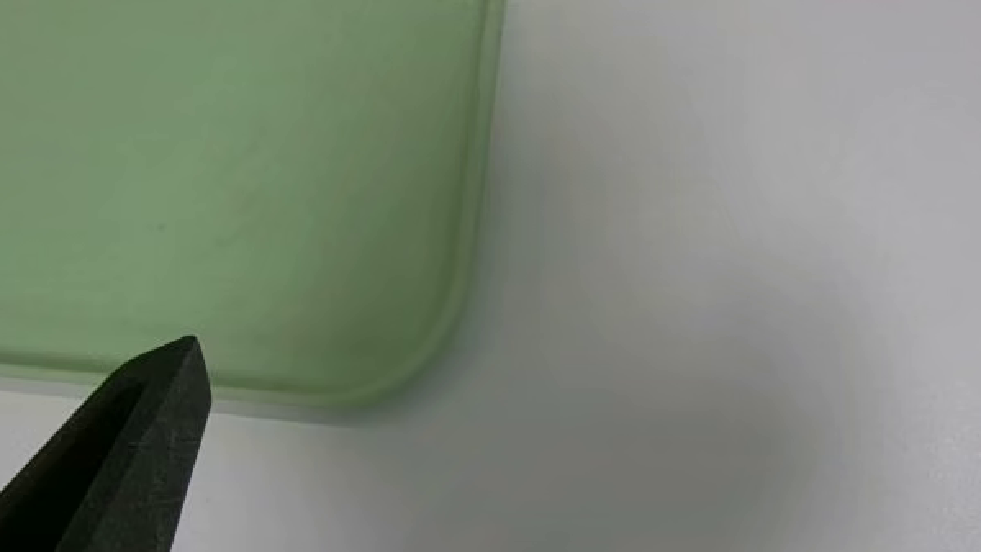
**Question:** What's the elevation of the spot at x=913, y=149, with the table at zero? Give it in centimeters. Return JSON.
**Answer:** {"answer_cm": 0.0}

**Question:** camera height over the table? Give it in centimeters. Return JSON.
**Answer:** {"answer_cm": 24.6}

